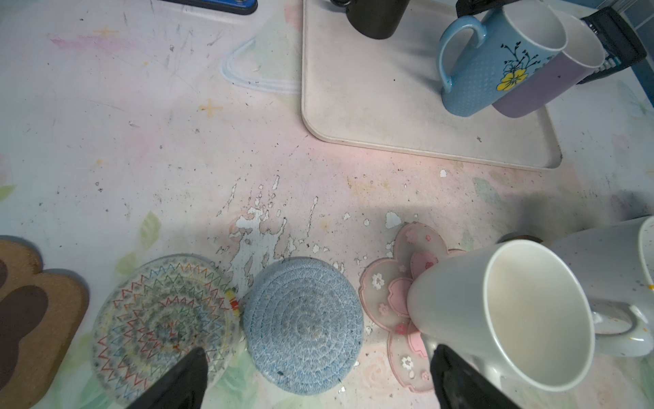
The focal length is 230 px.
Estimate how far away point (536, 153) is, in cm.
34.4
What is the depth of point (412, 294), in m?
0.219
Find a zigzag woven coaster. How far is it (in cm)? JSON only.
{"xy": [162, 319], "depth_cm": 18.2}
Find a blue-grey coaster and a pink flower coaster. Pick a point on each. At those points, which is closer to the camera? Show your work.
Blue-grey coaster: at (305, 326), depth ≈ 20.4 cm
Pink flower coaster: at (389, 293), depth ≈ 23.3 cm
Compare the depths: 20.4 < 23.3
Answer: blue-grey coaster
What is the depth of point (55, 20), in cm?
23.2
